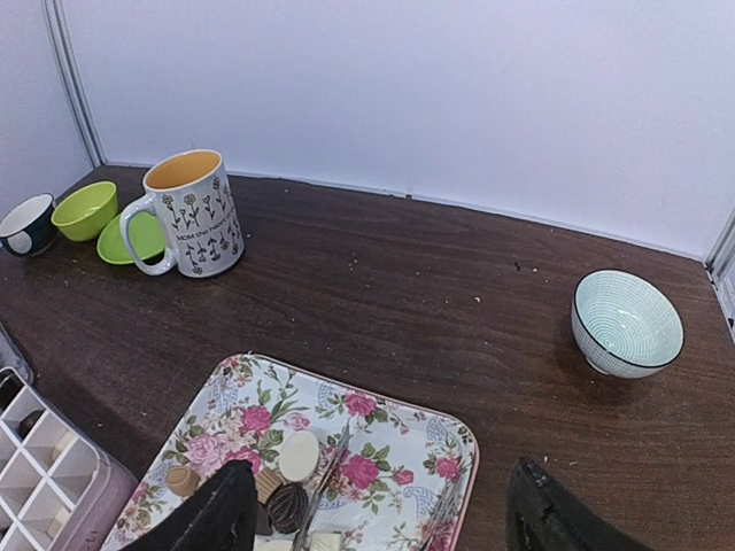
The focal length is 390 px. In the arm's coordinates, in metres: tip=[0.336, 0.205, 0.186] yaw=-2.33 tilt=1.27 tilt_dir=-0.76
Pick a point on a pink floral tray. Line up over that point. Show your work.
Pink floral tray: pixel (256, 398)
Going straight down, the gripper lands: below the picture
Gap right in the picture ≈ -0.099 m
Gap up in the picture ≈ 0.122 m
Picture right, in the arm's axes = (cos(yaw), sin(yaw)) = (cos(-2.33), sin(-2.33)) = (-0.688, -0.725)
Picture up, in the arm's axes = (-sin(yaw), cos(yaw)) = (0.725, -0.688)
Move = gap right × picture right + gap up × picture up = -0.099 × (-0.688, -0.725) + 0.122 × (0.725, -0.688) = (0.157, -0.012) m
Target = tip + move = (0.336, 0.205) + (0.157, -0.012) = (0.493, 0.193) m
Length of the move = √(0.157² + (-0.012)²) = 0.157 m
Lined up before moving (within 0.02 m)? 0.157 ≥ 0.02, so no
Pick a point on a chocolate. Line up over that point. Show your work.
Chocolate: pixel (287, 505)
Going straight down, the gripper lands: below the picture
Gap right in the picture ≈ -0.061 m
Gap up in the picture ≈ 0.033 m
Picture right, in the arm's axes = (cos(yaw), sin(yaw)) = (cos(-2.33), sin(-2.33)) = (-0.688, -0.725)
Picture up, in the arm's axes = (-sin(yaw), cos(yaw)) = (0.725, -0.688)
Move = gap right × picture right + gap up × picture up = -0.061 × (-0.688, -0.725) + 0.033 × (0.725, -0.688) = (0.066, 0.022) m
Target = tip + move = (0.336, 0.205) + (0.066, 0.022) = (0.402, 0.227) m
Length of the move = √(0.066² + 0.022²) = 0.070 m
Lined up before moving (within 0.02 m)? 0.070 ≥ 0.02, so no
